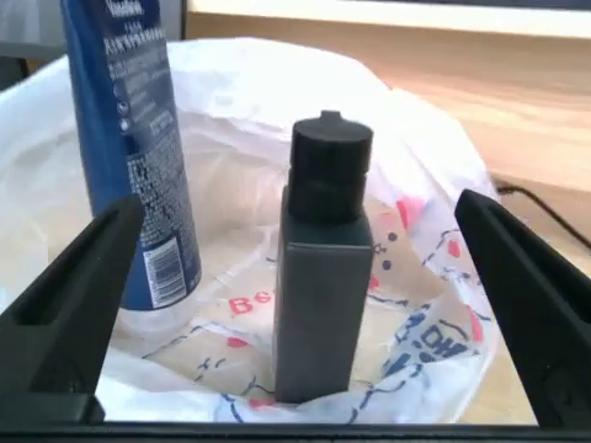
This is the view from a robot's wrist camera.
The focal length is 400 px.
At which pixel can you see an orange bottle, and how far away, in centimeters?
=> I don't see the orange bottle anywhere in the frame.
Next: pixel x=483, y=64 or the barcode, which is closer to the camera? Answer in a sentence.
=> The barcode is nearer the lens.
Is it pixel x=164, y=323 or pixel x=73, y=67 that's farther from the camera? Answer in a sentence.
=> Pixel x=164, y=323 is the more distant one.
